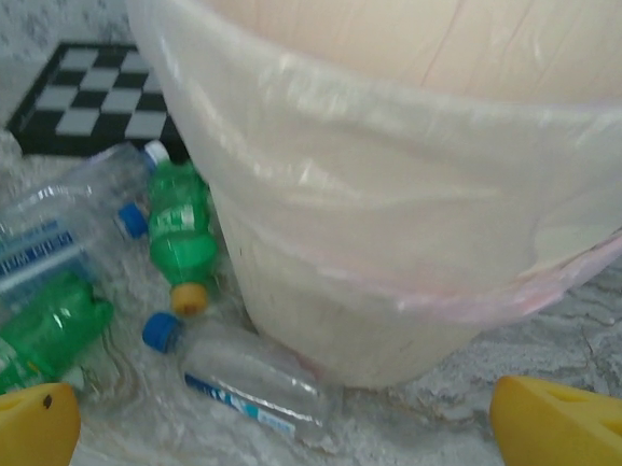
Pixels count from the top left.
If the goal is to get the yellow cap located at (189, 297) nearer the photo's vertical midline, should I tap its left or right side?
left
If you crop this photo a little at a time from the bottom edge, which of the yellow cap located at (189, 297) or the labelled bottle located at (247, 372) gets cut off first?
the labelled bottle
